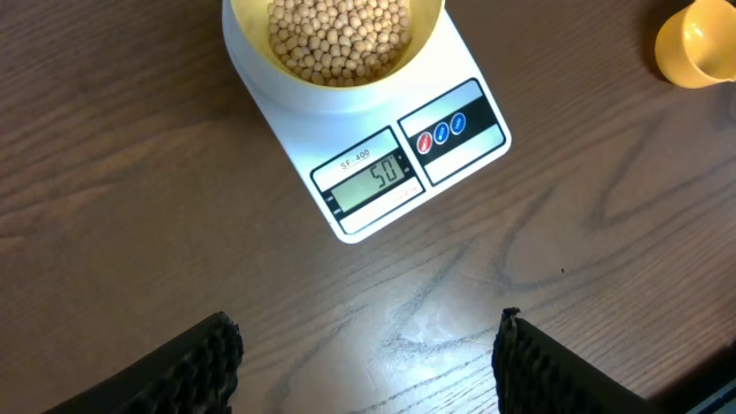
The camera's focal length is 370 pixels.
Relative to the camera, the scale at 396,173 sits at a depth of 0.272 m.
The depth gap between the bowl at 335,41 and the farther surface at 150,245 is 0.045 m.
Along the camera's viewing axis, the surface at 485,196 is 0.296 m out.
